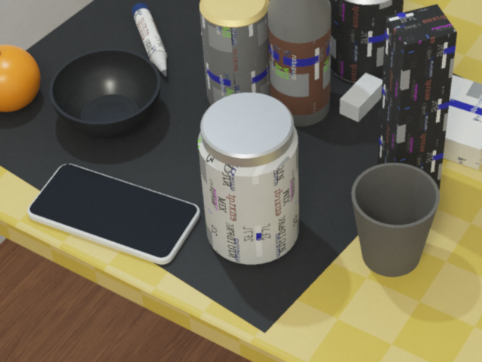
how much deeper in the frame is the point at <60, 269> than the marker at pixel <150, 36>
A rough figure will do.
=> 619 mm.
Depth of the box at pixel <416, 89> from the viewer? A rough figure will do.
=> 1011 mm.
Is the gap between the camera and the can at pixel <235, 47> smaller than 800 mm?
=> No.
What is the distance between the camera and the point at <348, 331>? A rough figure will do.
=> 1020 mm.
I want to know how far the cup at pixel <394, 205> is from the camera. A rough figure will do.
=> 1069 mm.
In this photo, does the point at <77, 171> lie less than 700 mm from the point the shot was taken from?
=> No.
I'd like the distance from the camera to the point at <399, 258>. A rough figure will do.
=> 1032 mm.
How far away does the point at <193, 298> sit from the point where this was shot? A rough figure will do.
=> 1052 mm.
